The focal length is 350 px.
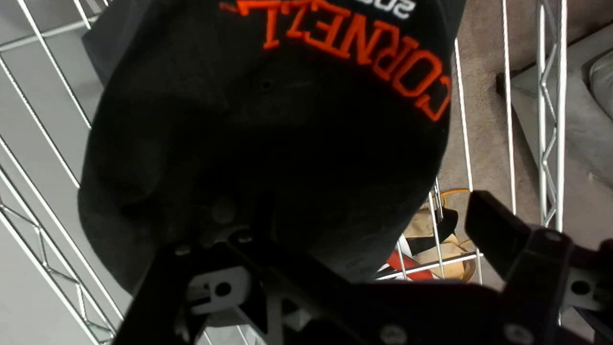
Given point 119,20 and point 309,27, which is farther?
point 119,20

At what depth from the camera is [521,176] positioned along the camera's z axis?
4.274 ft

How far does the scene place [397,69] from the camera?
0.15 m

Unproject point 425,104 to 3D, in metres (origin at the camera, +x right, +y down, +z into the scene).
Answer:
(0.050, -0.029, 0.151)

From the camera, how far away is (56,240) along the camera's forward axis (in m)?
0.30

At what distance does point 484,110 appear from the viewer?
1.21m

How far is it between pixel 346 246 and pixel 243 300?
5.6 cm

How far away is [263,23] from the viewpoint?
0.14m

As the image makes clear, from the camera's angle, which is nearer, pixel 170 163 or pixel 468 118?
pixel 170 163

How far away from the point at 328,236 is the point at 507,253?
6.9 cm

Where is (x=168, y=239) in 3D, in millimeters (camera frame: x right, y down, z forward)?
(-60, 28, 151)

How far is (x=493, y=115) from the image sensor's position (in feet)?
3.99

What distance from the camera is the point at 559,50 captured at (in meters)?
0.22

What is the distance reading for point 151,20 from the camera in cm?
13.8

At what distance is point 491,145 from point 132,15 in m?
1.33

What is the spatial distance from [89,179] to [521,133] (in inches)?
53.65

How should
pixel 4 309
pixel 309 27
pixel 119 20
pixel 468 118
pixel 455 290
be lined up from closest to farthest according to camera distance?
1. pixel 455 290
2. pixel 309 27
3. pixel 119 20
4. pixel 4 309
5. pixel 468 118

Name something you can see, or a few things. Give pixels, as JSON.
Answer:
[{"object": "wire shelf rack", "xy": [550, 120]}]
